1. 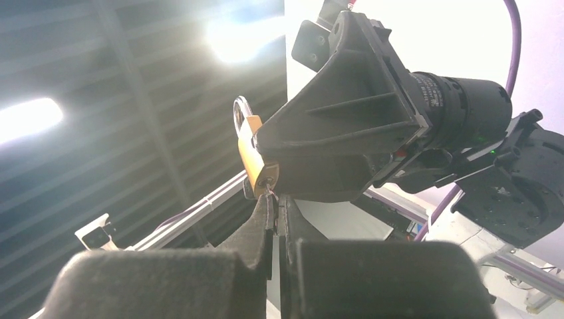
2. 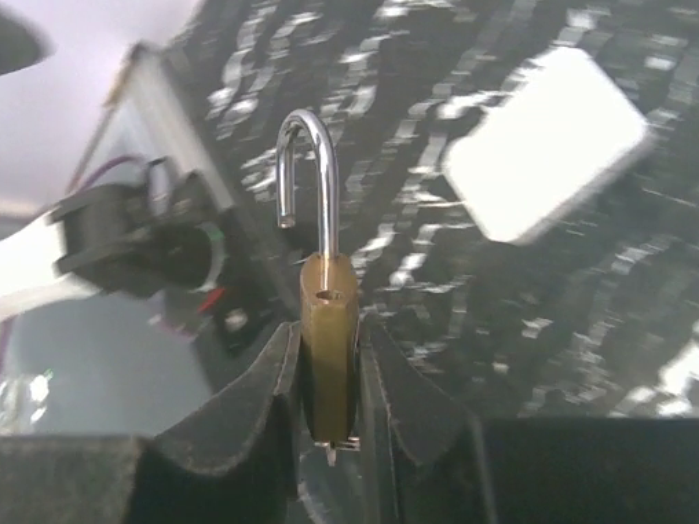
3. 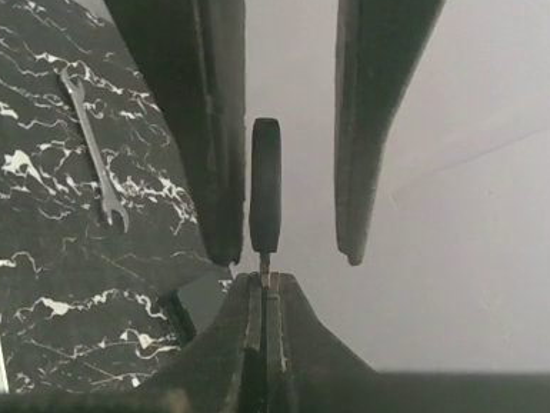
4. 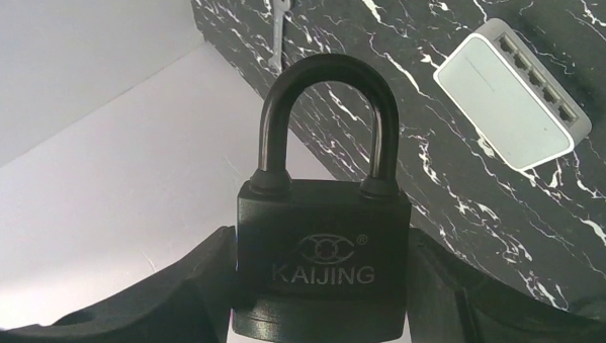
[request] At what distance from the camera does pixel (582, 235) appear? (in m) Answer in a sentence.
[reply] Its depth is about 0.35 m.
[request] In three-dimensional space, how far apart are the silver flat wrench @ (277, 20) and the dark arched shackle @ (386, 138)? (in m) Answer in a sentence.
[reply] It comes to 0.46 m.
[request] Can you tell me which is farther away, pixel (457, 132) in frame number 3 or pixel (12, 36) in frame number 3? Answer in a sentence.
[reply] Pixel (457, 132) in frame number 3 is more distant.
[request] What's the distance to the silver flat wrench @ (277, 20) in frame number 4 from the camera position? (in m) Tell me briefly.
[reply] Depth: 0.55 m.
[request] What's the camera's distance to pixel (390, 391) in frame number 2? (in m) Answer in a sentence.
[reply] The depth is 0.10 m.
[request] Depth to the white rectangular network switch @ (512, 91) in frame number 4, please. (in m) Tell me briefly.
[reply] Looks like 0.29 m.
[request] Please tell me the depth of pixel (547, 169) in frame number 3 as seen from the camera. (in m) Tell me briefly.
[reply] 0.70 m or so.
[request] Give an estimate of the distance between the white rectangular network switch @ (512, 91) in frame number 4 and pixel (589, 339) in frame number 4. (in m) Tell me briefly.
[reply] Roughly 0.28 m in a straight line.
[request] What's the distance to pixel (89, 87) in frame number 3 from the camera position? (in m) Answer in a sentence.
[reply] I'd estimate 0.68 m.
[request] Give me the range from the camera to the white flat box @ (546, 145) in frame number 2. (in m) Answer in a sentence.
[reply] The camera is 0.34 m from the white flat box @ (546, 145) in frame number 2.
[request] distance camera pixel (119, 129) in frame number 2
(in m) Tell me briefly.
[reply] 0.75 m, roughly.
